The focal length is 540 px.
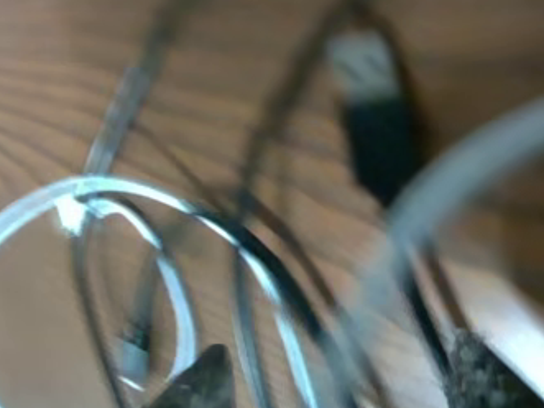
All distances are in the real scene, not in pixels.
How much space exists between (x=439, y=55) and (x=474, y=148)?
21 mm

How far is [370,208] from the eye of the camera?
13.0cm

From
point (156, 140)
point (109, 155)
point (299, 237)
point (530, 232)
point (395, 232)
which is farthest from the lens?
point (109, 155)

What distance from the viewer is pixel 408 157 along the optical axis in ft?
0.389

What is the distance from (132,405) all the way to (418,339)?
0.157 metres

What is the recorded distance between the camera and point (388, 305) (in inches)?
5.10

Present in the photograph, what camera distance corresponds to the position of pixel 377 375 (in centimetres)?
13.5

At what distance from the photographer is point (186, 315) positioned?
0.196 meters

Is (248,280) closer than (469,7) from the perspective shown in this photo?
No

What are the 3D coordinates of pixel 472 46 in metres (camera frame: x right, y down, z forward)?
(0.041, -0.032, 0.105)

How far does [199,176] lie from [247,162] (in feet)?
0.081

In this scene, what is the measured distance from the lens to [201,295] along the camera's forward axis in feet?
0.614

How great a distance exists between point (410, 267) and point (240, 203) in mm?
61

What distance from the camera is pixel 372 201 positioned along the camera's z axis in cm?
12.9

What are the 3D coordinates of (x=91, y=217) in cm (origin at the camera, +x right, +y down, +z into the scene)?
(-7.7, 0.6, 23.9)

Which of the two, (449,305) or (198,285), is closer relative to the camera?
(449,305)

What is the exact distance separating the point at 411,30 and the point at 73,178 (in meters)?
0.180

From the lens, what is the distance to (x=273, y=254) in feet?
0.516

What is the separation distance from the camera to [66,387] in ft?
0.946

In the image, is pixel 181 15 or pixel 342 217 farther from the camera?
pixel 181 15

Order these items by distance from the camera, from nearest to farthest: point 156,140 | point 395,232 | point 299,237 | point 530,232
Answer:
point 530,232 < point 395,232 < point 299,237 < point 156,140

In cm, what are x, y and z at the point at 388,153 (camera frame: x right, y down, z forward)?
(2.7, -1.2, 12.2)

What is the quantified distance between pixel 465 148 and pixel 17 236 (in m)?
0.270
